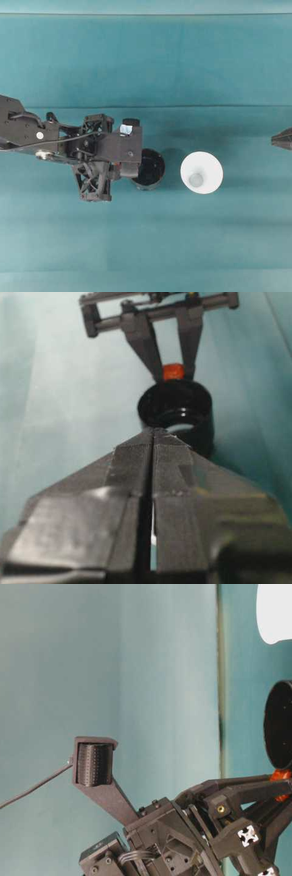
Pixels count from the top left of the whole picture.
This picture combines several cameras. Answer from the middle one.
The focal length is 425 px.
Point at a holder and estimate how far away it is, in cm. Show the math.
Pixel: (175, 412)
Edge pixels: (145, 392), (213, 425)
Size in the image = √((213 - 145)² + (425 - 392)²) = 76 px
Physical size ≈ 7.4 cm
Distance = focal length × physical size / size in the image = 425 × 7.4 / 76 = 41.4 cm
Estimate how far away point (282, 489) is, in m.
0.397
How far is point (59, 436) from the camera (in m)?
0.490
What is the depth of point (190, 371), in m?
0.424
